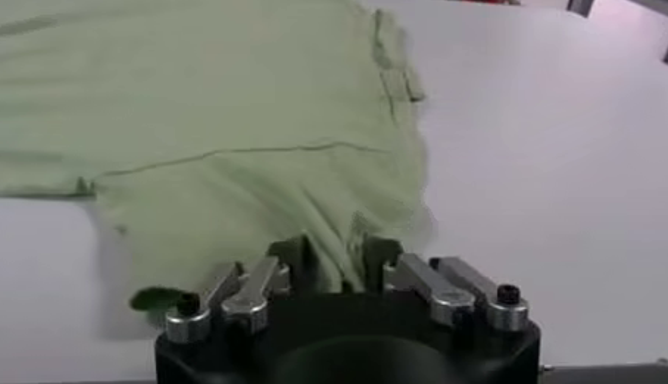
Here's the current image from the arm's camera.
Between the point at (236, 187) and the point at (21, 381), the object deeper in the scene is the point at (236, 187).
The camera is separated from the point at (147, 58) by 15.8 inches.
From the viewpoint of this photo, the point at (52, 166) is 10.6 inches away.
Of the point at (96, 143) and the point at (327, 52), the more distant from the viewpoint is the point at (327, 52).
